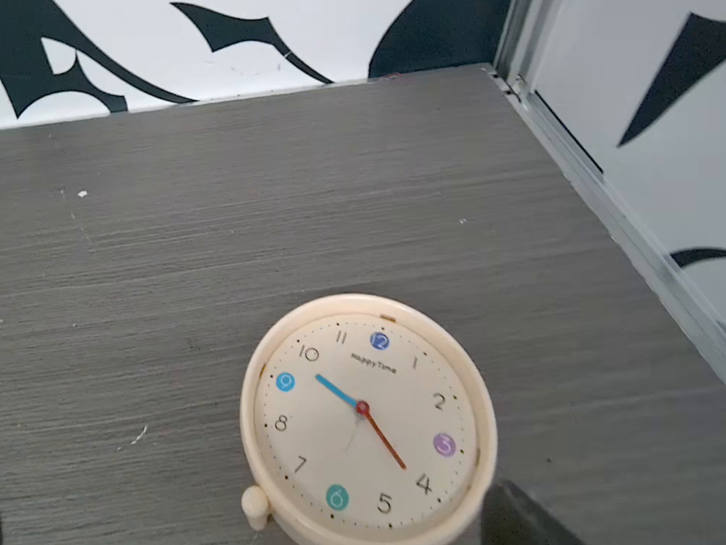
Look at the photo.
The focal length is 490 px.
Camera distance of the cream clock at <367, 434>? Roughly is fine.
0.25 m
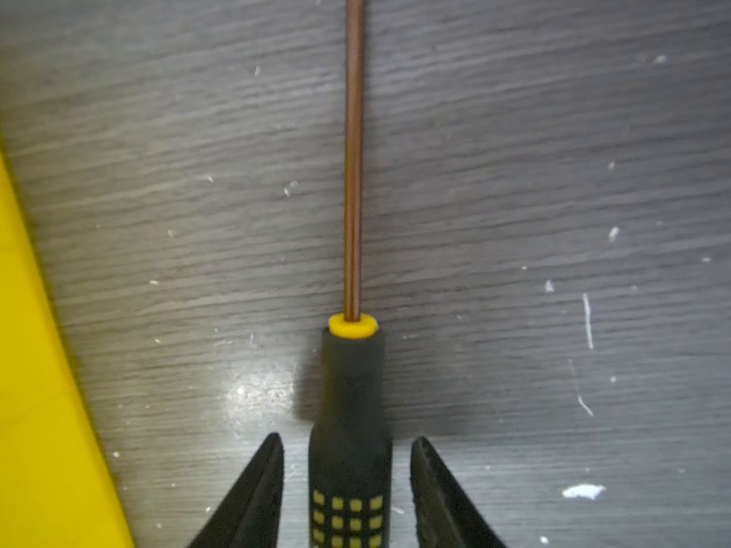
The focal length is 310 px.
Camera distance of pixel <414, 224>? Roughly is fine.
0.09 m
